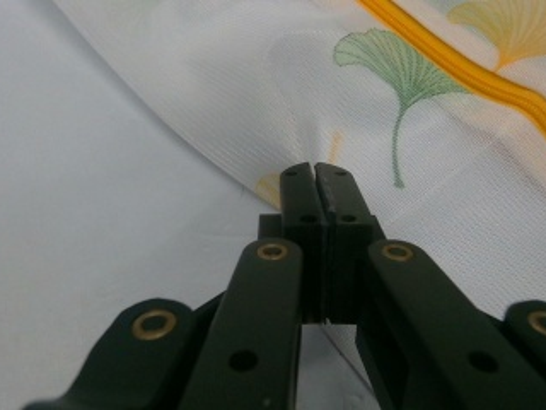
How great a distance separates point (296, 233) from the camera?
8.3cm

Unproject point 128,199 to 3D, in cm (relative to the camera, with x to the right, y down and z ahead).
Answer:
(-4.6, -0.2, 11.9)

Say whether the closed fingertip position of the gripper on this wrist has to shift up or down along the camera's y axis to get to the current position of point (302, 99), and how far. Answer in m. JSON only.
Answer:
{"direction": "up", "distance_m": 0.038}

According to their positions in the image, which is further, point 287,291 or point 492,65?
point 492,65

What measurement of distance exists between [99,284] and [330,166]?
7.5 cm

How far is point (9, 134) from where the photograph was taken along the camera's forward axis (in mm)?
132

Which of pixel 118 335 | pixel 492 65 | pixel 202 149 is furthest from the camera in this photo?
pixel 492 65

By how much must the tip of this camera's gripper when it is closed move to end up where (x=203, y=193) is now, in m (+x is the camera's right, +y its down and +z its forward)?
(-0.037, -0.006, 0.010)

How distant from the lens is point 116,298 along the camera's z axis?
10.7 cm

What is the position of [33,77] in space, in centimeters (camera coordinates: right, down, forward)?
(-8.9, -4.8, 14.1)

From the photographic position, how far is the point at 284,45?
13.3 centimetres

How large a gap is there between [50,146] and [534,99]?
172 mm

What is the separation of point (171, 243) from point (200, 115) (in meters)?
0.042

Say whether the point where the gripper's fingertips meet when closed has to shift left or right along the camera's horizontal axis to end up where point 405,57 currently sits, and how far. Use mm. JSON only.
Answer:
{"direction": "right", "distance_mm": 32}

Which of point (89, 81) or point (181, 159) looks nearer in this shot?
point (181, 159)

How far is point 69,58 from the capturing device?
0.472 feet

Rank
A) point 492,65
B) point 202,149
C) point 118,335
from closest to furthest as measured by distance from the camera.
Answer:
point 118,335 < point 202,149 < point 492,65

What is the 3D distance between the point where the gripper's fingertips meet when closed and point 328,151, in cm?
2.3

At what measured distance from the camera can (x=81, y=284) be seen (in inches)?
4.32

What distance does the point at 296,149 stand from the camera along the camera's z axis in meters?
0.121

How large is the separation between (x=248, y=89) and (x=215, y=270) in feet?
0.200

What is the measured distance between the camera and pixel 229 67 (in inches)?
5.05

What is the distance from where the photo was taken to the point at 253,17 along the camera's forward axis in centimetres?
13.6

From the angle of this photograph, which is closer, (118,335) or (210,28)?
(118,335)

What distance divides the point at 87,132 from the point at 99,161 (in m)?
0.013

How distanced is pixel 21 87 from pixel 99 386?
5.17 inches

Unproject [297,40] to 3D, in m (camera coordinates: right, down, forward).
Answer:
(0.009, -0.060, 0.134)
